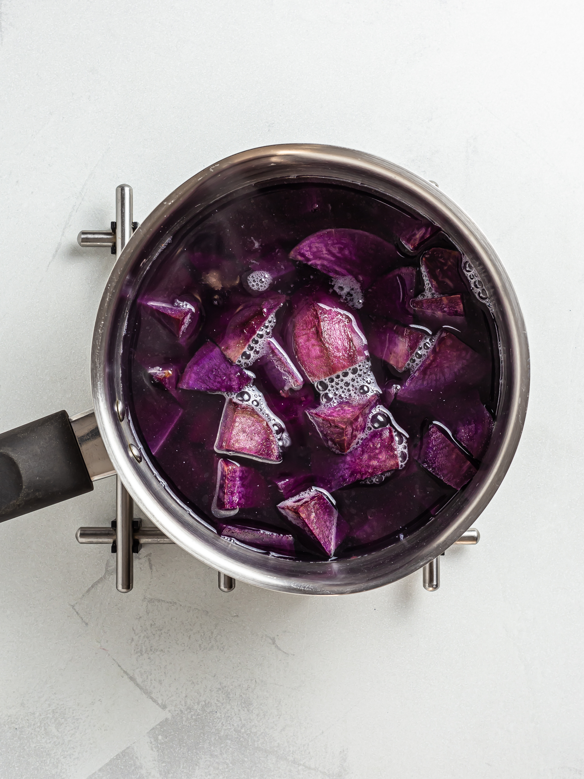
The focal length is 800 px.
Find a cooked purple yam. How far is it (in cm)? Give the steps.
Pixel: (346, 254)
Endpoints: (293, 248), (398, 260)
Apparent span = √((398 − 293)² + (260 − 248)²) = 106 px
Real span ≈ 4.4 cm
Distance from the camera = focal length × real span ÷ apparent span = 800 × 4.4 ÷ 106 = 33.2 cm
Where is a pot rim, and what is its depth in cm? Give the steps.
Pixel: (144, 470)
Endpoints: (272, 146), (337, 592)
Apparent span = √((337 − 272)² + (592 − 146)²) = 451 px
Real span ≈ 17.9 cm
Distance from the camera = focal length × real span ÷ apparent span = 800 × 17.9 ÷ 451 = 31.8 cm
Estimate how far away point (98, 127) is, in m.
0.389
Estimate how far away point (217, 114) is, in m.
0.387
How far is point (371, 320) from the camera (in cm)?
33.5
